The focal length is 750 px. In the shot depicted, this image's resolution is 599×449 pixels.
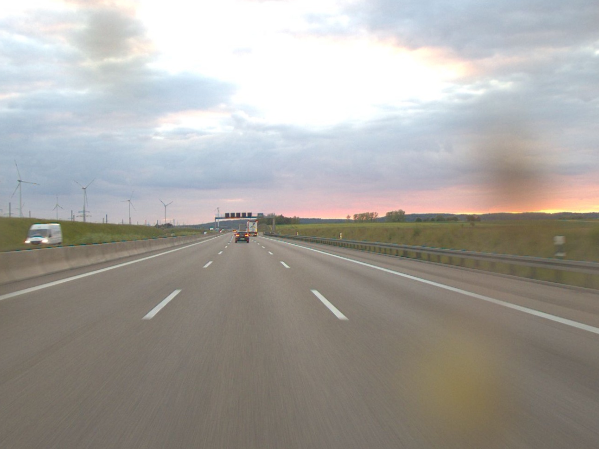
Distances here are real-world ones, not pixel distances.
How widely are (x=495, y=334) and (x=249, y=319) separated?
4085 mm

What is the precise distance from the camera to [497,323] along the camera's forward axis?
12.9 meters

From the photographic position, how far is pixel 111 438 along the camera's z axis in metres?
5.41

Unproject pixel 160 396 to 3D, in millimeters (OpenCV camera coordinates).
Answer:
(-1280, 1513, 6829)

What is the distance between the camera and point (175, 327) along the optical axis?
11.7 metres

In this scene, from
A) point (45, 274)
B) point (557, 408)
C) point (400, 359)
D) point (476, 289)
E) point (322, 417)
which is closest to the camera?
point (322, 417)

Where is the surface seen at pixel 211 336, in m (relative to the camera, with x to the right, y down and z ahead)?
(-1.28, 1.55, 10.77)

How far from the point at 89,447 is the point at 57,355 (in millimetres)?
3893

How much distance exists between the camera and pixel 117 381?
7460 millimetres

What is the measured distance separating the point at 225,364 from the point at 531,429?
3.72 m

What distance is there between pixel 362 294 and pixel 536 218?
18.9 metres

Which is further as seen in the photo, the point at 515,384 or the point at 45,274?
the point at 45,274

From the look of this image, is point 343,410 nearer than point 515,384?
Yes

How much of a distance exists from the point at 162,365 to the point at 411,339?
3984mm

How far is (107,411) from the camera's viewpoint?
6244mm

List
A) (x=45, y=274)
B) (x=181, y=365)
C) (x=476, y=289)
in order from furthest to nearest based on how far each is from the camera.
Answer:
(x=45, y=274) → (x=476, y=289) → (x=181, y=365)

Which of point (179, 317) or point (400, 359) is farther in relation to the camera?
point (179, 317)

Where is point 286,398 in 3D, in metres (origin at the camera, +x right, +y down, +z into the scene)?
(-0.12, 1.53, 6.86)

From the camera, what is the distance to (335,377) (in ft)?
25.9

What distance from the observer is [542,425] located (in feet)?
20.0

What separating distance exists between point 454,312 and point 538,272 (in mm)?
11541

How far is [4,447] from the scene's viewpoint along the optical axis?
5193 mm

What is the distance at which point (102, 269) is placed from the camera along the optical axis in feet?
91.2
